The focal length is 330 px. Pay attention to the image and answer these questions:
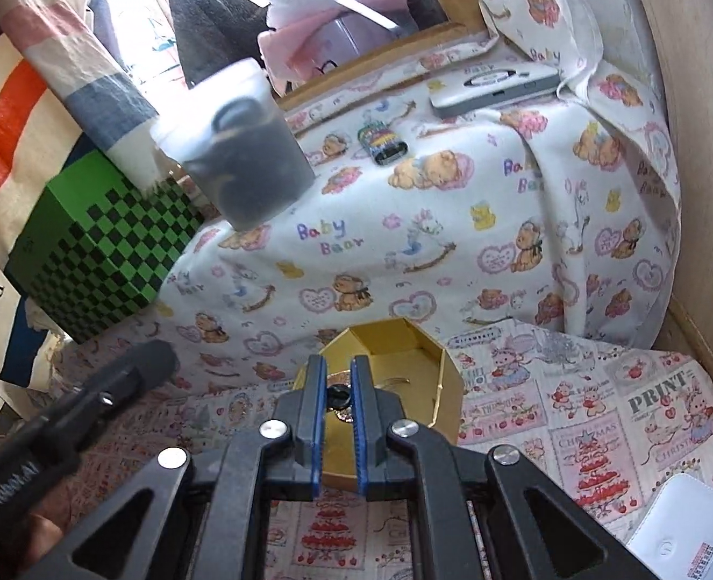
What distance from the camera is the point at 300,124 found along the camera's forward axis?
10.32 inches

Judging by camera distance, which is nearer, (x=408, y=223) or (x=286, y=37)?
(x=408, y=223)

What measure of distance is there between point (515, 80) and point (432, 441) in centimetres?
21.6

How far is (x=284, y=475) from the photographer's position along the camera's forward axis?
6.8 cm

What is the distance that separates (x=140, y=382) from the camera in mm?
106

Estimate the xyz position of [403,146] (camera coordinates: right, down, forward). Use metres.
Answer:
(0.030, -0.088, 0.188)

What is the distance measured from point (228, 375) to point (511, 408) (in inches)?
10.59

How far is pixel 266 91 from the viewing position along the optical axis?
18.8 centimetres

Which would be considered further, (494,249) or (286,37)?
(286,37)

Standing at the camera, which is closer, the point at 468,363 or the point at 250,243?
the point at 250,243

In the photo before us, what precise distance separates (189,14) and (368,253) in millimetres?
614

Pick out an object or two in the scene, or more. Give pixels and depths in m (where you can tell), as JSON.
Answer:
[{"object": "cloth", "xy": [448, 218], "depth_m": 0.187}, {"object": "pink mat", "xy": [609, 412]}]

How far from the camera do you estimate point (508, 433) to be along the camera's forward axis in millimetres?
179

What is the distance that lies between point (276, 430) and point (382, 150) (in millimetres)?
169

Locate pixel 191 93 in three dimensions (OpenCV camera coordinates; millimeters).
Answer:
(-100, -120, 156)

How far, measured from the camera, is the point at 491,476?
0.065 meters

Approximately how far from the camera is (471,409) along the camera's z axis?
8.08 inches

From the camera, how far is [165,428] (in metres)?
0.322
